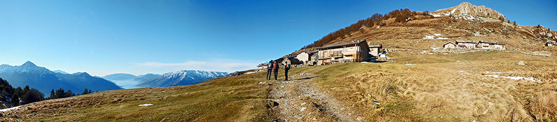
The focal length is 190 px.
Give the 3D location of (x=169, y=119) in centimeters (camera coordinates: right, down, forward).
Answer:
(-440, 235, 786)

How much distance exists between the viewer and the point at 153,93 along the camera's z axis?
16516 mm

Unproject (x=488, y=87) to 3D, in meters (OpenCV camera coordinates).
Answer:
(11.00, 1.36, 10.21)

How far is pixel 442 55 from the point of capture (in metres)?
62.5

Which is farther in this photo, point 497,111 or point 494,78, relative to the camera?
point 494,78

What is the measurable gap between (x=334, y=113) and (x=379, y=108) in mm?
2078

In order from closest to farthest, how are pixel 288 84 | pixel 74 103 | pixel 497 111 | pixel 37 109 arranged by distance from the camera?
pixel 497 111 → pixel 37 109 → pixel 74 103 → pixel 288 84

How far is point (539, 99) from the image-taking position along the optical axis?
702cm

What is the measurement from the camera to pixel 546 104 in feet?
21.9

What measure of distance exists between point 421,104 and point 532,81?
23.5ft

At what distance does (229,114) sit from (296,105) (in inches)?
140

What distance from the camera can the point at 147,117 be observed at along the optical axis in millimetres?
8141

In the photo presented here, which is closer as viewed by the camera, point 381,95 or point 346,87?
point 381,95

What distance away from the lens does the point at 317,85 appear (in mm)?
17344

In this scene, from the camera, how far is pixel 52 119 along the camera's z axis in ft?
25.7

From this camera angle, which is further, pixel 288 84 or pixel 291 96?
pixel 288 84

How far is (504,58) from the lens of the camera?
4825 cm

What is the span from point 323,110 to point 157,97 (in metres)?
11.9

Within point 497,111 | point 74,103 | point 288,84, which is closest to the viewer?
point 497,111

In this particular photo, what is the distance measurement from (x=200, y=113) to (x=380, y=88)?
988 centimetres

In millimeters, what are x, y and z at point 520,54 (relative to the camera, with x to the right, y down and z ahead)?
(65804, -1685, 53094)

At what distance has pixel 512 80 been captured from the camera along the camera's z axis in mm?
11047

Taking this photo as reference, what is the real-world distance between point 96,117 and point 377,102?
12.9 meters
